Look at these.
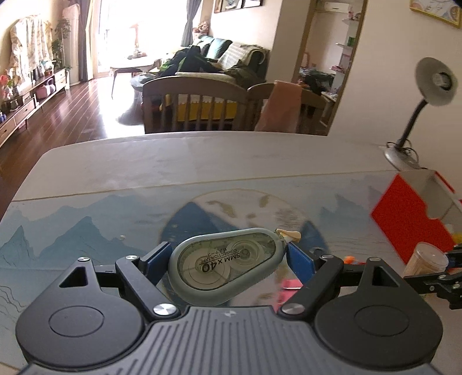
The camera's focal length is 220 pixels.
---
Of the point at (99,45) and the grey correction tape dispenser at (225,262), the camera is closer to the grey correction tape dispenser at (225,262).
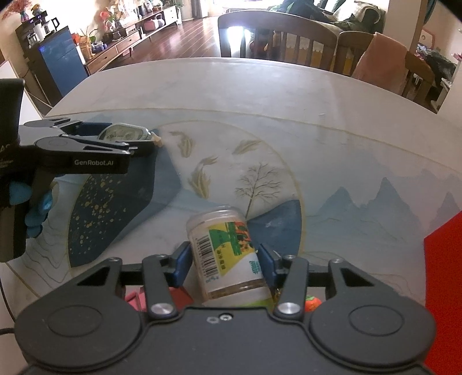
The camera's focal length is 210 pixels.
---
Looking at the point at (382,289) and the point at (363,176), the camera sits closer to the point at (382,289).
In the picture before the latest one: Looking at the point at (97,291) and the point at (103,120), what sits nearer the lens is the point at (97,291).
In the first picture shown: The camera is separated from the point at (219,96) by 0.9 metres.
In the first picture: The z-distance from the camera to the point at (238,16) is 2.2 metres.
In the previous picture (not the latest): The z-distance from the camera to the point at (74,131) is 1.9 metres.
